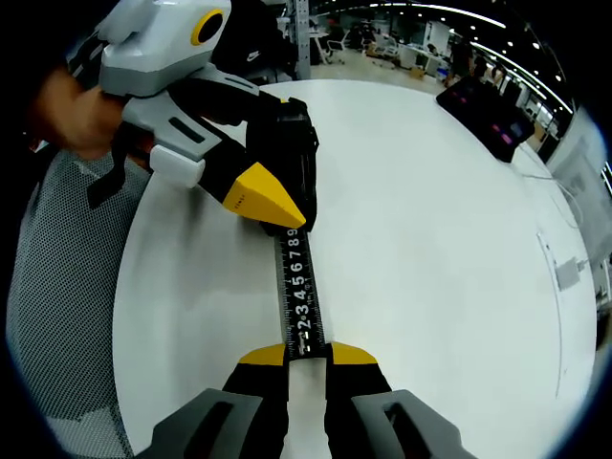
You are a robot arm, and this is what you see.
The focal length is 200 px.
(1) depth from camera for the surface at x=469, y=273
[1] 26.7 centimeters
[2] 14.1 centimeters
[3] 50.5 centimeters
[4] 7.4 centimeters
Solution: 2
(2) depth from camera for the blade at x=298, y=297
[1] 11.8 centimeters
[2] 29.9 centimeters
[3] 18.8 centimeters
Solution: 1
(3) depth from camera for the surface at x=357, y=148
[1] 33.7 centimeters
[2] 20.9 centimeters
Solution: 2
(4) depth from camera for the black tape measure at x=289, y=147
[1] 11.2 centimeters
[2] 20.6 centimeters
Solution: 1
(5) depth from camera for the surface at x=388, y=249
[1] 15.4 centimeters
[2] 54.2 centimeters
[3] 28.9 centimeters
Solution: 1
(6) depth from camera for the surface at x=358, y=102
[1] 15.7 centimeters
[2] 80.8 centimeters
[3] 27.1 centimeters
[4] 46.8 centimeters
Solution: 3
